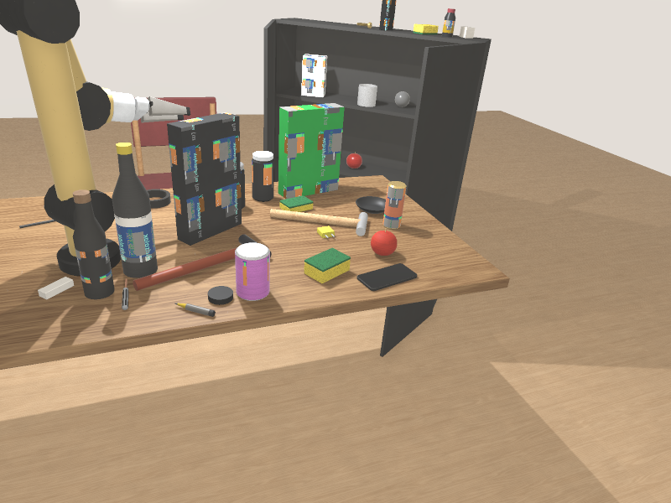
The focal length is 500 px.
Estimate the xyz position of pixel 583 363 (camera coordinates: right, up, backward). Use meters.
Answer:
(1.104, -0.499, -2.207)

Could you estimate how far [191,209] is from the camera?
1246 mm

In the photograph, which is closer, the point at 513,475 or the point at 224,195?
the point at 224,195

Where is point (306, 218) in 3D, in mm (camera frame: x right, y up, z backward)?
(-84, 97, -1447)

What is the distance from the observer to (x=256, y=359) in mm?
2080

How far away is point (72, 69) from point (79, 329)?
52.1 cm

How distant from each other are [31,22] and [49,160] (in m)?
0.274

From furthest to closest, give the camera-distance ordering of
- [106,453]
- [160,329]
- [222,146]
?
[106,453]
[222,146]
[160,329]

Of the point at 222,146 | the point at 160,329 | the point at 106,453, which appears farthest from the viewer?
the point at 106,453

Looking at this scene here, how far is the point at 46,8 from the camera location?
875 mm

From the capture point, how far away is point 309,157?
1.576 meters

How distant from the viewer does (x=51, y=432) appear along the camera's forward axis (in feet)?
5.535

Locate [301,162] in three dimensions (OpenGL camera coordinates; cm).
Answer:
(-10.8, 28.3, -156.8)

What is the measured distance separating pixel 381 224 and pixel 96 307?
2.641 feet

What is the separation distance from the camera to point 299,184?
5.253 ft

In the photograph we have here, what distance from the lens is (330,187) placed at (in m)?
1.678

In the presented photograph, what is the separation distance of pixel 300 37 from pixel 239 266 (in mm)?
1646

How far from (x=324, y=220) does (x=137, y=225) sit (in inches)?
21.34

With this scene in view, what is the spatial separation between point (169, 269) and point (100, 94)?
1.346 feet

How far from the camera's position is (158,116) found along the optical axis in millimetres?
1241

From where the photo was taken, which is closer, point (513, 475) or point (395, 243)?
point (395, 243)

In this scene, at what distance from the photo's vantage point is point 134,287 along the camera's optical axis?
1090 millimetres
